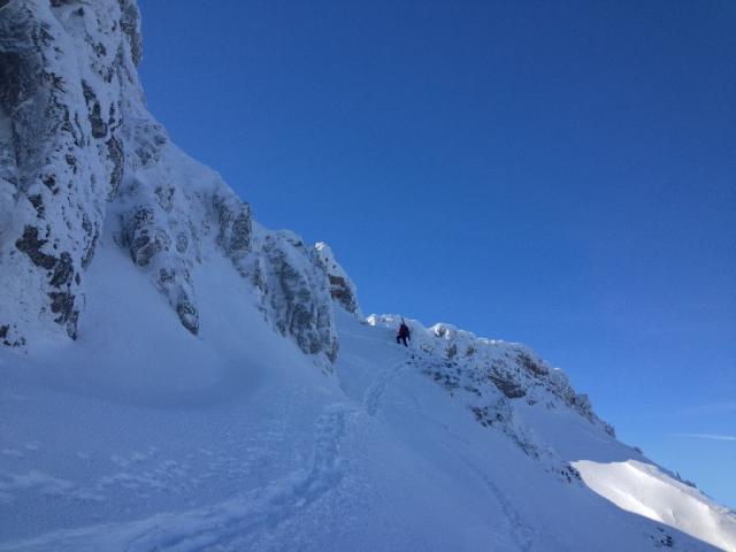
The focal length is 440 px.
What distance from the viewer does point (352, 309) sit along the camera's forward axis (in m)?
54.2

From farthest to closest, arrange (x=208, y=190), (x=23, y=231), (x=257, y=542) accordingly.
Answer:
1. (x=208, y=190)
2. (x=23, y=231)
3. (x=257, y=542)

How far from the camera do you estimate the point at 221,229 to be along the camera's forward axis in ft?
70.7

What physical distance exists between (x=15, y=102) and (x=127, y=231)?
511cm

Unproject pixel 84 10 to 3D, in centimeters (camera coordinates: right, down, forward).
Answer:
(-822, -769, 1262)

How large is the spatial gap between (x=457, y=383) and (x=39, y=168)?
80.8 feet

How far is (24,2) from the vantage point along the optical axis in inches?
399

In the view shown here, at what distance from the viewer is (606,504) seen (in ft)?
69.4

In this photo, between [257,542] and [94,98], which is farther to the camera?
[94,98]

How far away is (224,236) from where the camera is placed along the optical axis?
70.7ft

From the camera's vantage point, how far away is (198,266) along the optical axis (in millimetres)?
18438

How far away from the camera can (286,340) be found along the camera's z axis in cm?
2134

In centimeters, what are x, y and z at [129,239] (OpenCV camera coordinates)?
(-780, -118, 1422)

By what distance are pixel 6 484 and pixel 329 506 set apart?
4386 millimetres

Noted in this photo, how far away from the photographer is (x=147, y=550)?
15.3 ft

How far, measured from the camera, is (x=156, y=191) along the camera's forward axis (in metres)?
17.2

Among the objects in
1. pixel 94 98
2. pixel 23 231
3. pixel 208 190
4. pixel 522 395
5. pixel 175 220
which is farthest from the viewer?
pixel 522 395

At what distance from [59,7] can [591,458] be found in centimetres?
3944

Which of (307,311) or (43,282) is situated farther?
(307,311)

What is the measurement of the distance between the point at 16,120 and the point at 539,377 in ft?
209

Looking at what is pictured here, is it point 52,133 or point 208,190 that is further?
point 208,190

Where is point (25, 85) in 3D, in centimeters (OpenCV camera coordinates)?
(-771, -429, 980)

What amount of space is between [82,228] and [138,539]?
8099 mm
